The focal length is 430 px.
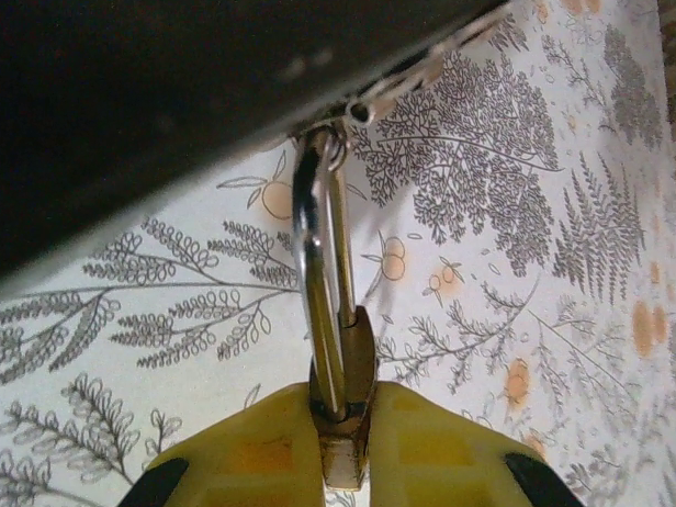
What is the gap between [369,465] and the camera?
0.203ft

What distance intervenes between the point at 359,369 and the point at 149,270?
0.172 feet

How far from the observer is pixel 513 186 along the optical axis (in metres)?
0.204

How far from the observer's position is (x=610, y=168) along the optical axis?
291mm

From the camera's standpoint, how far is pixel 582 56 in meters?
0.277

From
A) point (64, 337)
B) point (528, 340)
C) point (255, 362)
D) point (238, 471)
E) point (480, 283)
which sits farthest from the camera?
point (528, 340)

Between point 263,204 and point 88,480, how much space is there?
7.4 centimetres

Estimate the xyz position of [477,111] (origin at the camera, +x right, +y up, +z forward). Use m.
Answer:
(0.063, 0.064, 0.190)

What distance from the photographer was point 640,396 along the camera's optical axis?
11.36 inches

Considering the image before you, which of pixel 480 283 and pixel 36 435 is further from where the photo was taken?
pixel 480 283

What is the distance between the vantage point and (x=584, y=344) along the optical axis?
23.9 centimetres

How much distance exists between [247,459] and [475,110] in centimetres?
17.2

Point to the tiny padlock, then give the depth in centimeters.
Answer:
(357, 356), 8.5 centimeters

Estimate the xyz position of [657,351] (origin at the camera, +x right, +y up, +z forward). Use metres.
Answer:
(0.243, -0.075, 0.321)

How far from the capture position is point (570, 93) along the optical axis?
258 mm

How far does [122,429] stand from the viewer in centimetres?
9.1

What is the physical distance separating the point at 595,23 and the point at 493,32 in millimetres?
150

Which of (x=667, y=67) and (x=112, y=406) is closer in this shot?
(x=112, y=406)
